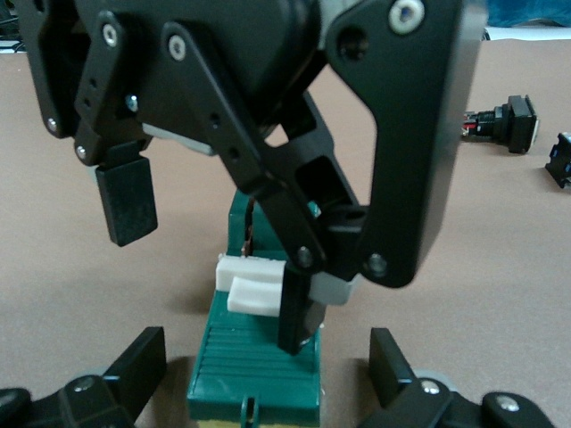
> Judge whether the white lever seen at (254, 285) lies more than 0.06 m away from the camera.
yep
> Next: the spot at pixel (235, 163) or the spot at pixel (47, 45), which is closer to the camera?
the spot at pixel (235, 163)
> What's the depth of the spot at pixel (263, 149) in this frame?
0.088 m
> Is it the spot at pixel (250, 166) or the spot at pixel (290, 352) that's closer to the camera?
the spot at pixel (250, 166)
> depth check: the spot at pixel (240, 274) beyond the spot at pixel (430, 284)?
nope
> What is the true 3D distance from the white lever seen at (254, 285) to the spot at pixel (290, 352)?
0.026 m
